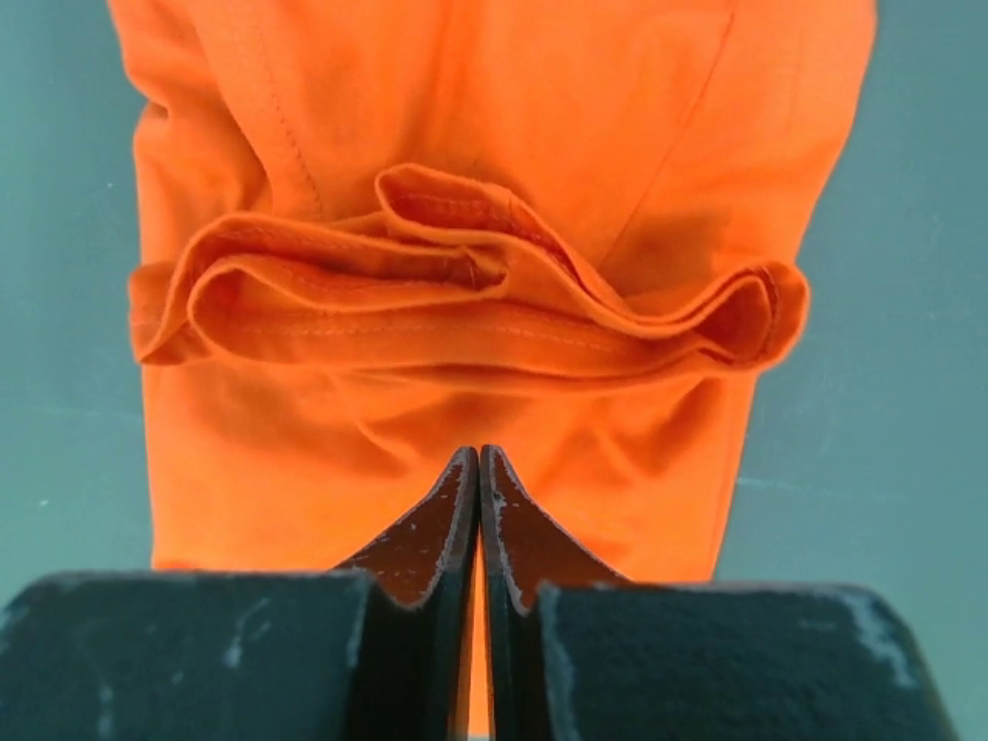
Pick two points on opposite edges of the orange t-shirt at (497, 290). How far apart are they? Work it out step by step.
Physical span ≈ 19.0 cm
Endpoints: (131, 290), (806, 290)
Span in the image = 806 - 131 = 675 px
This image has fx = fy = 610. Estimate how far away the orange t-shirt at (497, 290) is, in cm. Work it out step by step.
Depth = focal length · physical span / span in the image = 610 · 19.0 / 675 = 17.2 cm
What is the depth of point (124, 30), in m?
0.18
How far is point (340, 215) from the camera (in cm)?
19.4
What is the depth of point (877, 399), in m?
0.21
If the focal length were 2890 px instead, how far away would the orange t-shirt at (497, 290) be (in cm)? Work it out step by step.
Depth = focal length · physical span / span in the image = 2890 · 19.0 / 675 = 81.3 cm
